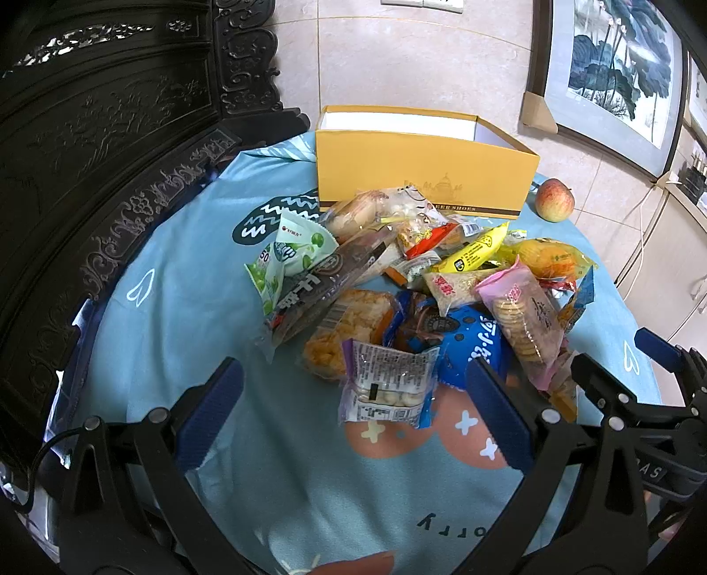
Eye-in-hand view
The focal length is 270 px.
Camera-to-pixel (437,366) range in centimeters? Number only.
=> 17.7
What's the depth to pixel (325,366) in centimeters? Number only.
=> 19.1
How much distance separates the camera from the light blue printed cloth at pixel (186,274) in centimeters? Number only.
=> 28.6
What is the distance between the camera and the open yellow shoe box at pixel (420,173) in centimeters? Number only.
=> 33.1
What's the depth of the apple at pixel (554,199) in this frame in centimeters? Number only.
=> 35.0
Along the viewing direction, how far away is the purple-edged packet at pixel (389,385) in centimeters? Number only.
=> 16.6
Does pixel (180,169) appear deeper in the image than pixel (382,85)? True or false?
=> False
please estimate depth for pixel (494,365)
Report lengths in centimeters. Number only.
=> 17.3
